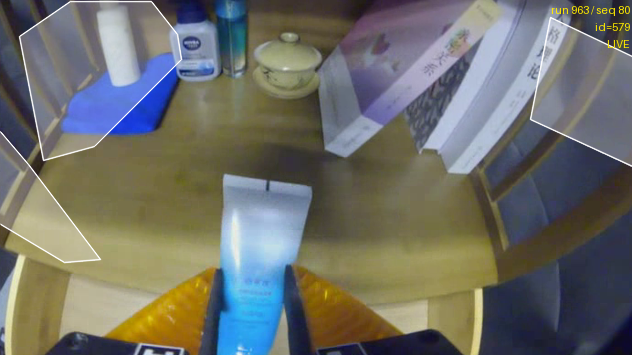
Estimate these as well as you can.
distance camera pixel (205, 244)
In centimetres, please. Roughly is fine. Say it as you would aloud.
twenty-three centimetres
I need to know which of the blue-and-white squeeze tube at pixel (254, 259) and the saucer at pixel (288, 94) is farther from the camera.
the saucer
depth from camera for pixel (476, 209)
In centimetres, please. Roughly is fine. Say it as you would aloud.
thirty centimetres
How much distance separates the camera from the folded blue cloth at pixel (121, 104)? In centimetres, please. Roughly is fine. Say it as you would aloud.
twenty-eight centimetres
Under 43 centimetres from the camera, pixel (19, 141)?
yes
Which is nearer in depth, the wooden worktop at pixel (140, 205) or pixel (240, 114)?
the wooden worktop at pixel (140, 205)
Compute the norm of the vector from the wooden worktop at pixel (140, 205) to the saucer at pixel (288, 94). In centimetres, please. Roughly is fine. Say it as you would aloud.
twenty-three centimetres
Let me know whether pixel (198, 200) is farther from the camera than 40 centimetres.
no
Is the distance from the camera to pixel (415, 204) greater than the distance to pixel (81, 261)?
yes
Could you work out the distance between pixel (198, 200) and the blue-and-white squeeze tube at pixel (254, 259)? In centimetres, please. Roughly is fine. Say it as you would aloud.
fourteen centimetres
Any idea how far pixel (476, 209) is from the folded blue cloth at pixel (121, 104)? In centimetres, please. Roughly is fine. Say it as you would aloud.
forty-four centimetres
